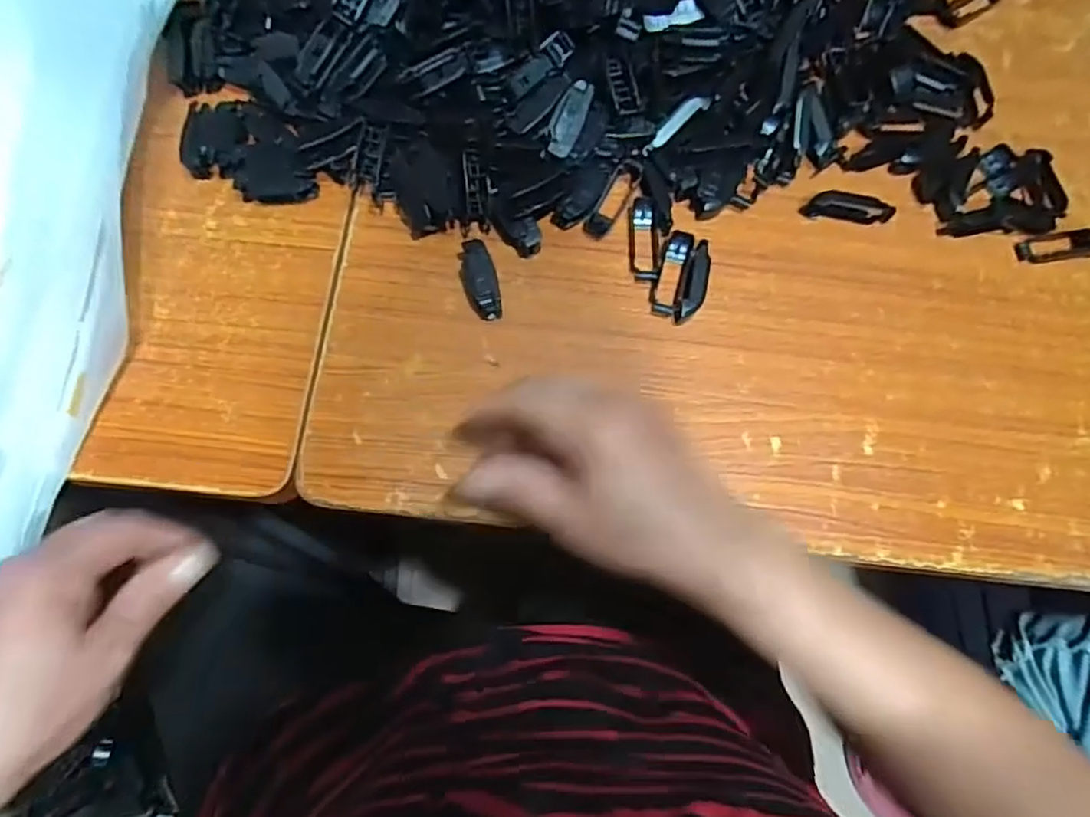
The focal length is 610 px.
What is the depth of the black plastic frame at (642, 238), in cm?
39.7
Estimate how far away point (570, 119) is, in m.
0.375
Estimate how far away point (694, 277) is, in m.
0.380
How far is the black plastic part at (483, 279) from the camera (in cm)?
37.8
